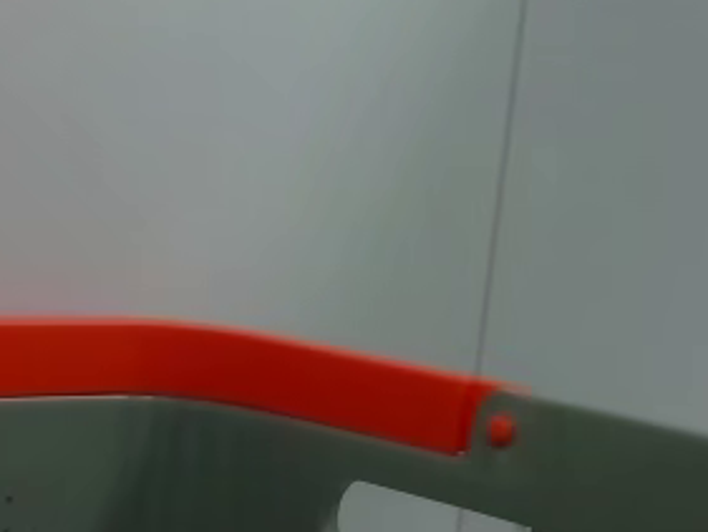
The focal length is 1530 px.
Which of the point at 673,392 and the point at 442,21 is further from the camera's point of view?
the point at 673,392

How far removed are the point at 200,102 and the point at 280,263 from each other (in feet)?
0.246

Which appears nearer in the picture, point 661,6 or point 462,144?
point 462,144

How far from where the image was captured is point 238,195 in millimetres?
551

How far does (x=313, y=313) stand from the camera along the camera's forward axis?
1.935 ft

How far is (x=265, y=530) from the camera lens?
487mm

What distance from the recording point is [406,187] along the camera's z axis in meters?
0.622

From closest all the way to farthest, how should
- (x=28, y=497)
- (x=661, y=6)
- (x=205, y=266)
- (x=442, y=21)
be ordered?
(x=28, y=497) < (x=205, y=266) < (x=442, y=21) < (x=661, y=6)

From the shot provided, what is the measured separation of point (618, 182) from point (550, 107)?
2.91 inches

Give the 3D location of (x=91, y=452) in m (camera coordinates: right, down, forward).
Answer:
(-0.083, 0.059, 0.484)

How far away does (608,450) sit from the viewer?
1.382 feet

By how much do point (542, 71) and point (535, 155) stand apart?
0.121ft

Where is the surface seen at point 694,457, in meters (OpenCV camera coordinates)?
(0.087, 0.049, 0.403)

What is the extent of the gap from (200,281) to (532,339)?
8.45 inches

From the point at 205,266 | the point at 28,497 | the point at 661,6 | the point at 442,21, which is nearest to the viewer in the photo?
the point at 28,497

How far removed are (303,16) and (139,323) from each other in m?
0.140

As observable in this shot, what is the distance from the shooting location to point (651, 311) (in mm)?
789

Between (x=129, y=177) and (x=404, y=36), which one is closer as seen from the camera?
(x=129, y=177)

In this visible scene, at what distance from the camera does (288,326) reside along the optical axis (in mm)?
579

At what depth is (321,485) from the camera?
47.9cm

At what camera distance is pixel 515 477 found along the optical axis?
441mm

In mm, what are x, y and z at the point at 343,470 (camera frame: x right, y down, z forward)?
(-3, 63, 475)

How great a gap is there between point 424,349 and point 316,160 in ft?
0.354
